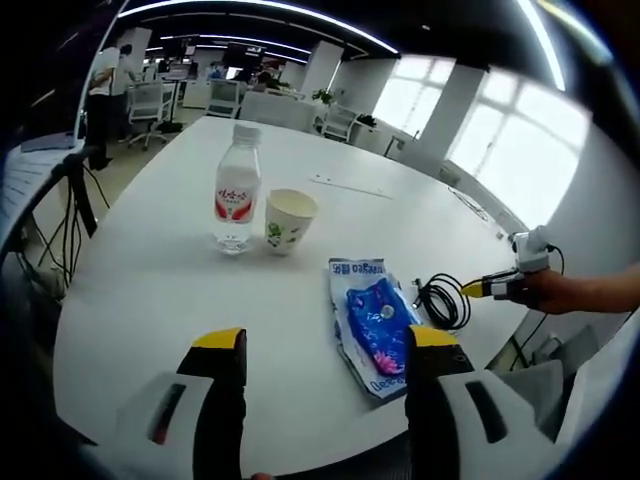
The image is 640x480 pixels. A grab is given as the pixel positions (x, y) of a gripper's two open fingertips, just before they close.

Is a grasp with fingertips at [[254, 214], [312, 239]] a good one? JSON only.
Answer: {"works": false, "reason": "blocked"}

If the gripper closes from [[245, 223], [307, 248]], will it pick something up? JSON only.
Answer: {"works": false, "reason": "slips"}

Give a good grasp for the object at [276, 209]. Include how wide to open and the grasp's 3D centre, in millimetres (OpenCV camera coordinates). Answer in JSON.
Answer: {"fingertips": [[262, 208], [314, 233]], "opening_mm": 87, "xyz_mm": [-57, -27, 303]}

